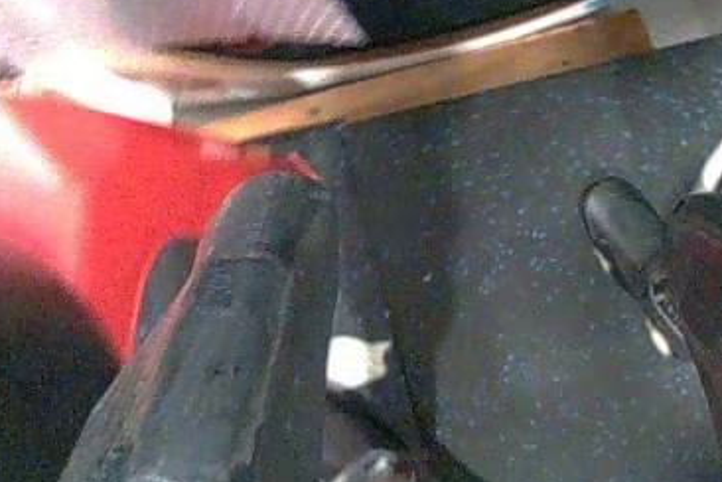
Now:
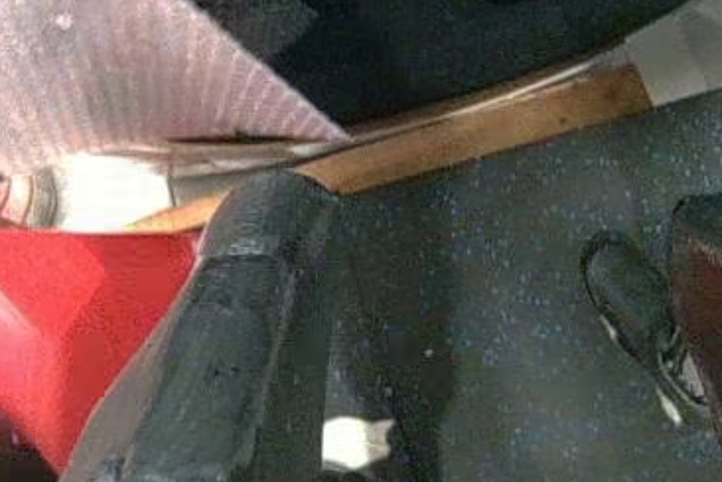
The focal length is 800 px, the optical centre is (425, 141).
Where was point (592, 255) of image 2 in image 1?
[590, 191]
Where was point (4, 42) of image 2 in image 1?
out of view
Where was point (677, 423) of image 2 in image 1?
[665, 355]
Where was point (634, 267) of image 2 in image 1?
[630, 203]
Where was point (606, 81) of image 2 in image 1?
[609, 25]
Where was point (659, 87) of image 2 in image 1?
[661, 32]
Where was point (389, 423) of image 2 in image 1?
[386, 344]
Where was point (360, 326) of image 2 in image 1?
[360, 252]
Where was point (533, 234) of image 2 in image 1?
[532, 168]
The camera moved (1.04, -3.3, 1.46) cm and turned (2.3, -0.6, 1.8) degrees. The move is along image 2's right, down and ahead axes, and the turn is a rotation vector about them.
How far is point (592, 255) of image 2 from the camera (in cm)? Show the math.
Same point in image 1: (590, 191)
Lens distortion: small
Corrected for the turn = (590, 191) rotated by (-2.3, 0.6, -1.8) degrees = (601, 218)
Shift in y = 218 - 255 = -37 px
Pixels from centre = 218 - 141 = 77 px
Depth = (focal length × move down - pixels from centre × move ahead) / shift = (800 × (-3.3) - 77 × 1.46) / (-37) = (-2640 - 112.42) / (-37) = -2752.42 / (-37) = 74.4 cm
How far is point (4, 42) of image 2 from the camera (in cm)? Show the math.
Same point in image 1: out of view, so can't triangulate
Depth by eye ≈ 29.3 cm
